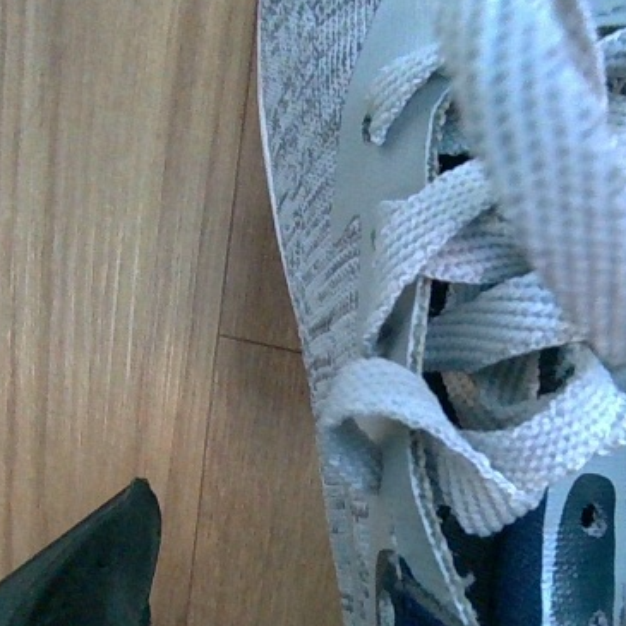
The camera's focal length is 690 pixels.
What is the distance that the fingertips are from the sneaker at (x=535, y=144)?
About 6.0 centimetres.
